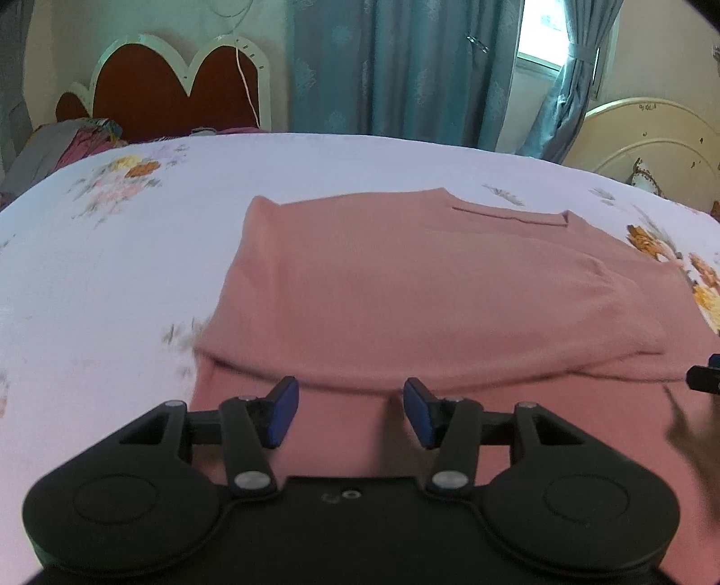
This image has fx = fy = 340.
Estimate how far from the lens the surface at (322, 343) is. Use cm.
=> 19.3 centimetres.
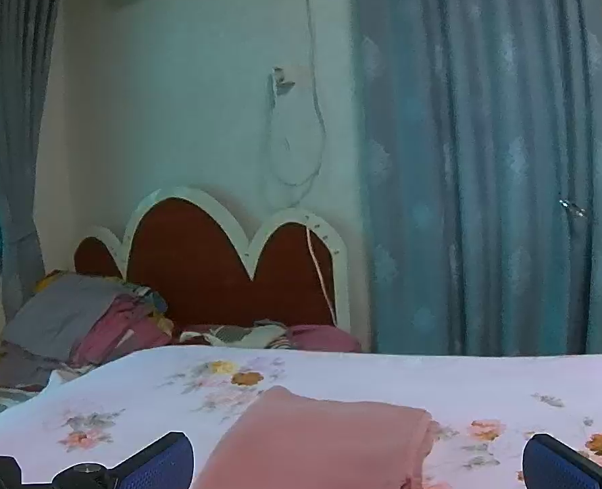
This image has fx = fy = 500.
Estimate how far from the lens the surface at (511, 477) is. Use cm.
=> 48.9 centimetres.
